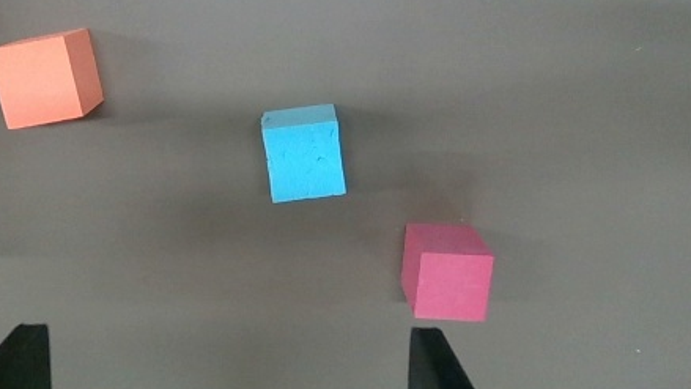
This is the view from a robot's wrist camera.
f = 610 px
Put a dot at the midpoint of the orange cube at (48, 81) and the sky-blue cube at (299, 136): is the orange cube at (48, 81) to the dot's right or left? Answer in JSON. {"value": "left"}
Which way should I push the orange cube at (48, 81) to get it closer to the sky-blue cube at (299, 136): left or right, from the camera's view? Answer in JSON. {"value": "right"}
